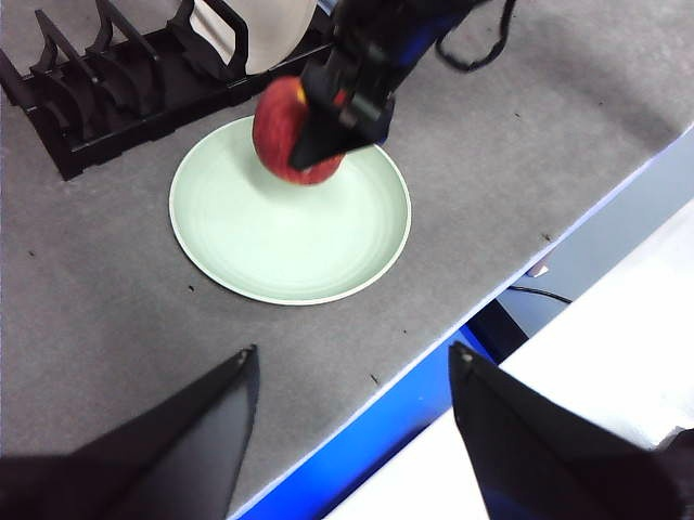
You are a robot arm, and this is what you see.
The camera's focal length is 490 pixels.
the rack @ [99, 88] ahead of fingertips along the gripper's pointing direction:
30 cm
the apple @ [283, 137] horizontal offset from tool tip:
left 5 cm
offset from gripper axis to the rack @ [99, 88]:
left 20 cm and up 6 cm
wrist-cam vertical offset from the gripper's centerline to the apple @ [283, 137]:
up 3 cm
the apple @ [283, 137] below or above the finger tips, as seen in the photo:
above
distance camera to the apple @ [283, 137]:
37 cm
